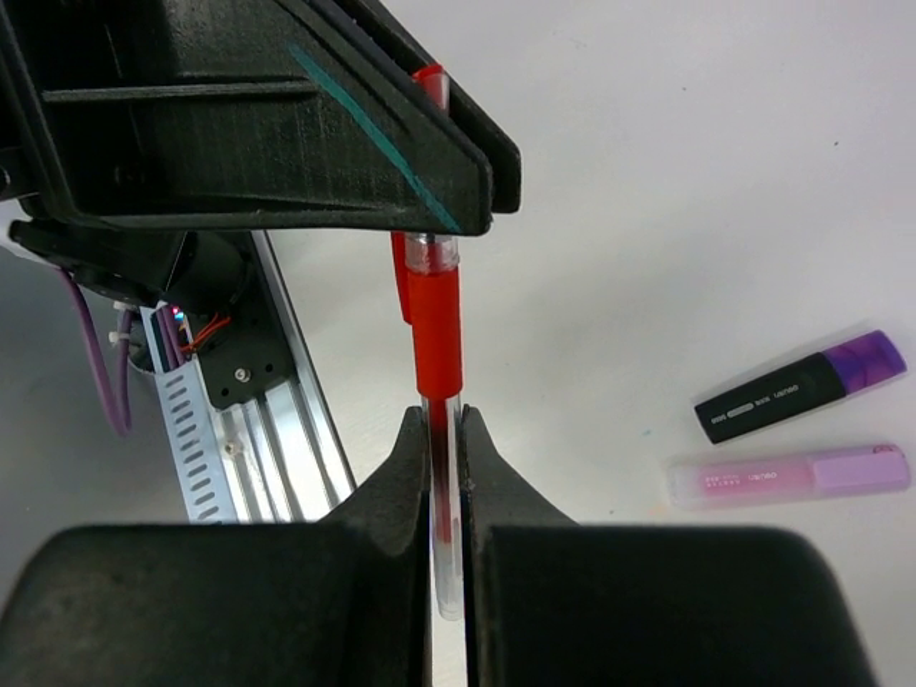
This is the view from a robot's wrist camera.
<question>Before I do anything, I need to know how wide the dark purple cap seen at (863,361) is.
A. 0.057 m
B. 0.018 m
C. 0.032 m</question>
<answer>C.</answer>
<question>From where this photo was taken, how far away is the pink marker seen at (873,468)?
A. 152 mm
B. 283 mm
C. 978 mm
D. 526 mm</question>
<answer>B.</answer>
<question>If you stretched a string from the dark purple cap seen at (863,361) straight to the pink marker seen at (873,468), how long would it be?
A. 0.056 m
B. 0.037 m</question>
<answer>A.</answer>
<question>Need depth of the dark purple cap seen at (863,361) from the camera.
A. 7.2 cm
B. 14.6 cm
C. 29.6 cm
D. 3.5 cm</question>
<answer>C.</answer>
